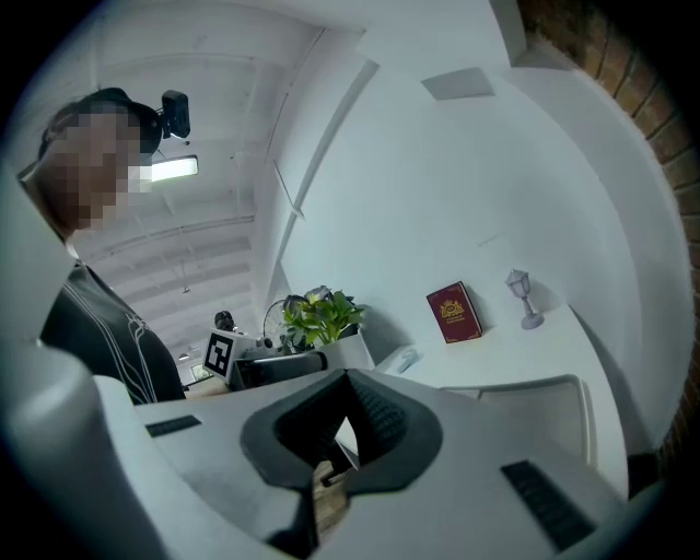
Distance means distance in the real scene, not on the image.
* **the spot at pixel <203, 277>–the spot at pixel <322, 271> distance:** 3.8 meters.
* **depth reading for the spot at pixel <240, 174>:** 1.8 meters.
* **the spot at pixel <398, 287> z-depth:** 0.8 meters.
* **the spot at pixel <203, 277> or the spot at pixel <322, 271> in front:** The spot at pixel <322, 271>.
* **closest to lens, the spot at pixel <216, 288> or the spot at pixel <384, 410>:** The spot at pixel <384, 410>.
